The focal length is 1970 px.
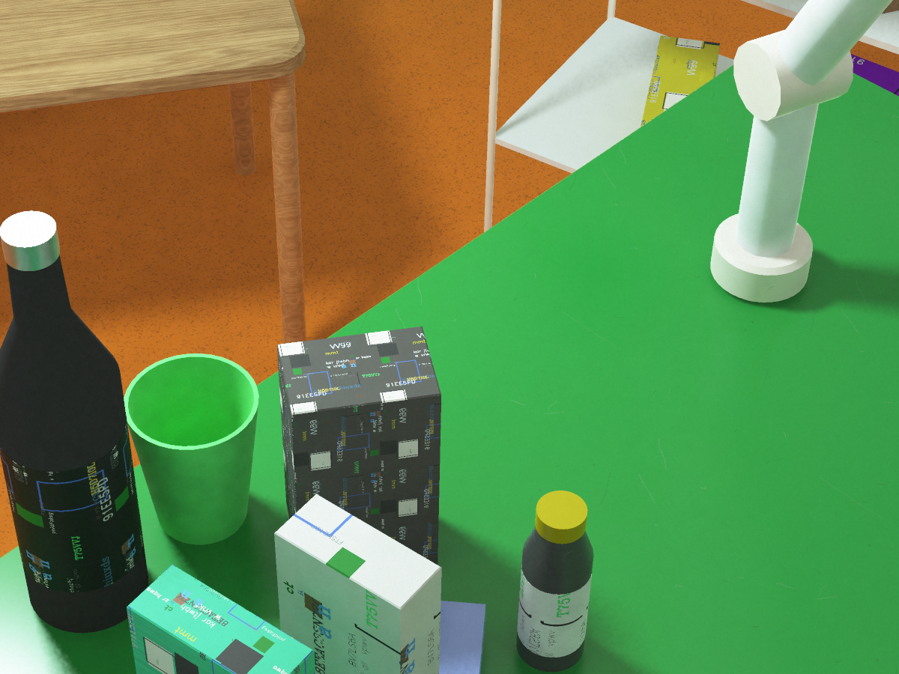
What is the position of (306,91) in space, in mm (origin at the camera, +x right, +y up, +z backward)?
(-200, 341, -2738)

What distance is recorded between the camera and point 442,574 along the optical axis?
1.275 meters

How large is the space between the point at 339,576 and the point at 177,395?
0.252 m

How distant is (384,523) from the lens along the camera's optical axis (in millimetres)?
1229

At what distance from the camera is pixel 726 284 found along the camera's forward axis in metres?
1.468

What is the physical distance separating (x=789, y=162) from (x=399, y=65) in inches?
57.18

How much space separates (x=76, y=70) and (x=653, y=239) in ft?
2.432

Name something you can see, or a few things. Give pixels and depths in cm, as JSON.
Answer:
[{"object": "cup", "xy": [192, 416], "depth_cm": 129.5}, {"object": "box", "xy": [365, 430], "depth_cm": 116.8}]

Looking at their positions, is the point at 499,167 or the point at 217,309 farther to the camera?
the point at 499,167

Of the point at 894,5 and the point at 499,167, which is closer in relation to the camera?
the point at 894,5

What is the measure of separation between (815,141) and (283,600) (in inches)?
27.31

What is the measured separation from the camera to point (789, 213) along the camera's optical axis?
1.427 m

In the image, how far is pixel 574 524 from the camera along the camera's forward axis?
3.737ft

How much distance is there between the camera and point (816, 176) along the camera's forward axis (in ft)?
5.180

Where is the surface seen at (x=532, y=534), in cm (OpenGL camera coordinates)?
(4.9, -11.7, -116.4)

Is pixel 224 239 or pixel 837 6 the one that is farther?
pixel 224 239

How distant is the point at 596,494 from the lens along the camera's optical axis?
4.355 ft

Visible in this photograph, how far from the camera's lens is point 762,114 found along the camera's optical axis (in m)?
1.358
